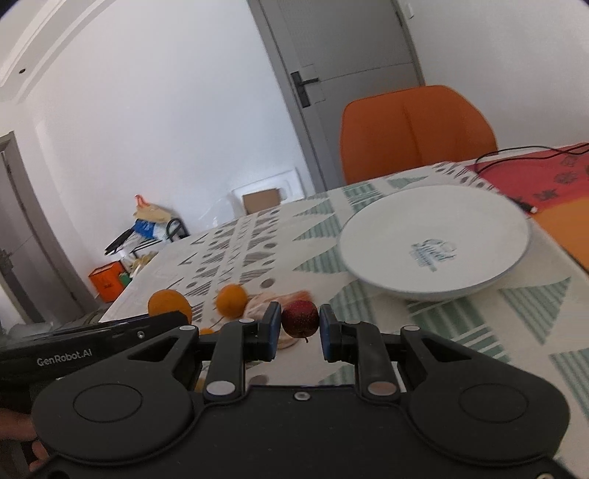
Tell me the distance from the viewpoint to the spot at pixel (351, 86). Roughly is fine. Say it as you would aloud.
one hundred forty-four centimetres
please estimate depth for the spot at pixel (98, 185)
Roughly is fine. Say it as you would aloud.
one hundred seventy-six centimetres
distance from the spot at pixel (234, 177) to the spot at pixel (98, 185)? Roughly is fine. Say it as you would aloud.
one hundred twenty-two centimetres
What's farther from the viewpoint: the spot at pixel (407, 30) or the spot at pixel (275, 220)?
the spot at pixel (407, 30)
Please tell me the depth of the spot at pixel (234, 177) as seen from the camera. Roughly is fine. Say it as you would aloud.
one hundred seventy-five centimetres
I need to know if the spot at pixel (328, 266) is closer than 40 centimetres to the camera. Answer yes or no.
yes
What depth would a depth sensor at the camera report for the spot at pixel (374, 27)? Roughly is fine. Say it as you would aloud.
one hundred twenty-four centimetres
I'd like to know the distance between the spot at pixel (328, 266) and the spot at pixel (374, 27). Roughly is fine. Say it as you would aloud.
one hundred sixty-seven centimetres
